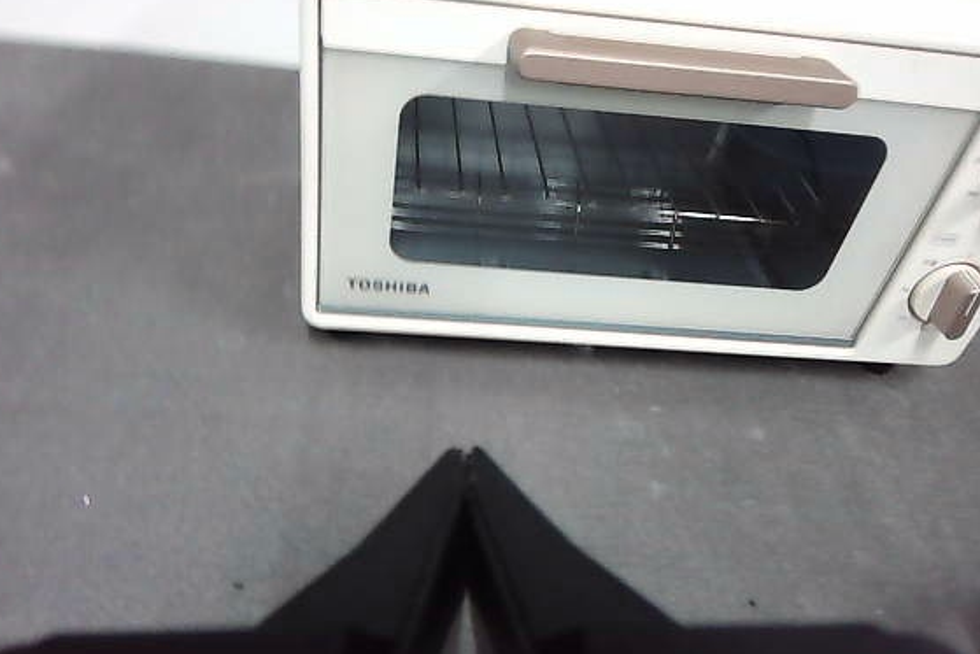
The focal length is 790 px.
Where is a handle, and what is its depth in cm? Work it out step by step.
Position in the image: (546, 56)
Edge pixels: (510, 52), (857, 87)
Size in pixels = √((857 − 510)² + (87 − 52)²) = 349 px
Real size ≈ 13.5 cm
Distance from the camera = focal length × real size ÷ size in pixels = 790 × 13.5 ÷ 349 = 30.6 cm
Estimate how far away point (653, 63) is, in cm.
30.1
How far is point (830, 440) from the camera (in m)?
0.429
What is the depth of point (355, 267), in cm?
38.7
